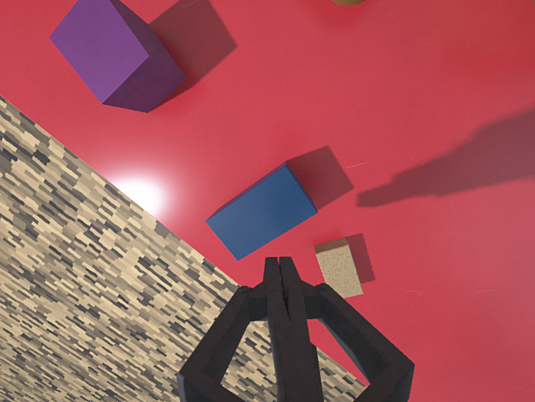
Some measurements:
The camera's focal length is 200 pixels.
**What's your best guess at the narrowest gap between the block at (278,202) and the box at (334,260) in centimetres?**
4.4

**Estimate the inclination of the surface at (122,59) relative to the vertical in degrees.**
90

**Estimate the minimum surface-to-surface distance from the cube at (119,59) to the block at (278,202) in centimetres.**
11.4

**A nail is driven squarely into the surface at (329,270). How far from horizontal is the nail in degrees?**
90

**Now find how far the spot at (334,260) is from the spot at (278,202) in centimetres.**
8.9

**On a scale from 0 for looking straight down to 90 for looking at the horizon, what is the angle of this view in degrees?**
17

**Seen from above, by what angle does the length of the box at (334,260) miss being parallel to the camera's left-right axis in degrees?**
69

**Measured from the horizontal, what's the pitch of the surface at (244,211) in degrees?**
0

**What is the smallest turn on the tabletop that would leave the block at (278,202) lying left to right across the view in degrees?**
36

